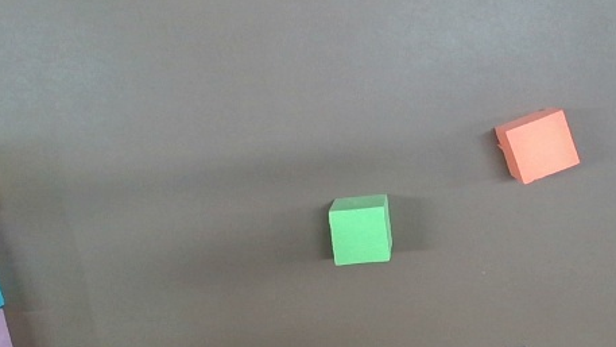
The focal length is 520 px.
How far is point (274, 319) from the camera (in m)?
0.630
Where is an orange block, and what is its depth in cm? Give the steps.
Location: (537, 143)
Opposite edges: (505, 157), (569, 133)
Apparent span = sqrt((569 - 505)**2 + (157 - 133)**2) = 68 px
Actual span ~ 6.9 cm
Depth = focal length * actual span / apparent span = 520 * 6.9 / 68 = 52.8 cm
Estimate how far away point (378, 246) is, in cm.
55.2
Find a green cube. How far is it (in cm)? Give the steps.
Location: (360, 226)
Opposite edges: (357, 198), (363, 262)
Apparent span = sqrt((363 - 357)**2 + (262 - 198)**2) = 64 px
Actual span ~ 7.0 cm
Depth = focal length * actual span / apparent span = 520 * 7.0 / 64 = 56.9 cm
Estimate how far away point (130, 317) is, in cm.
63.3
